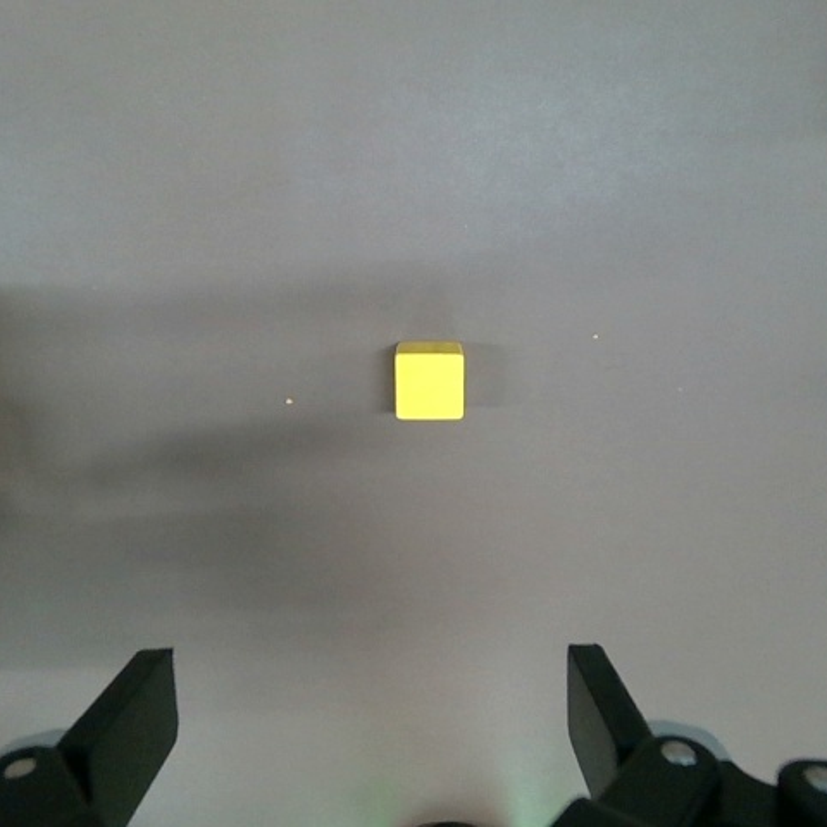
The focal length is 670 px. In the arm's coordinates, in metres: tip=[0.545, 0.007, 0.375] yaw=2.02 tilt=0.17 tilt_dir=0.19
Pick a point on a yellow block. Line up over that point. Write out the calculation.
Yellow block: at (429, 366)
Where the gripper would land: (415, 370)
Error right in the image ≈ 0.010 m
Error up in the image ≈ 0.003 m
Image right, in the arm's axes = (cos(yaw), sin(yaw)) = (cos(2.02), sin(2.02)) = (-0.434, 0.901)
Image up, in the arm's axes = (-sin(yaw), cos(yaw)) = (-0.901, -0.434)
Move = error right · image right + error up · image up = 0.010 · (-0.434, 0.901) + 0.003 · (-0.901, -0.434) = (-0.007, 0.008) m
Goal = tip + move = (0.545, 0.007) + (-0.007, 0.008) = (0.538, 0.015) m
Length of the move = √((-0.007)² + 0.008²) = 0.011 m
Lined up before moving (within 0.02 m)? 0.011 < 0.02, so yes
